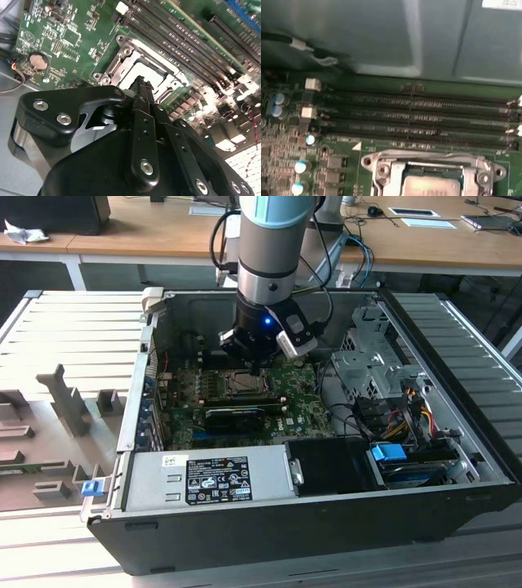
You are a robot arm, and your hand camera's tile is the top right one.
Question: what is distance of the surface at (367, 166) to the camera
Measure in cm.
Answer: Roughly 20.8cm.

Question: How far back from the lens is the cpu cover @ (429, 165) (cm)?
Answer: Roughly 19.8cm.

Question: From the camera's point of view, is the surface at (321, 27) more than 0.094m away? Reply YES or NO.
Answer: YES.

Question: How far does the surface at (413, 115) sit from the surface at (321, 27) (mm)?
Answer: Roughly 86mm.

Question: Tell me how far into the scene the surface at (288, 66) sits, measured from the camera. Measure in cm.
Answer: Roughly 22.9cm.

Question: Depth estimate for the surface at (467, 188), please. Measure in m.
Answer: Roughly 0.190m.

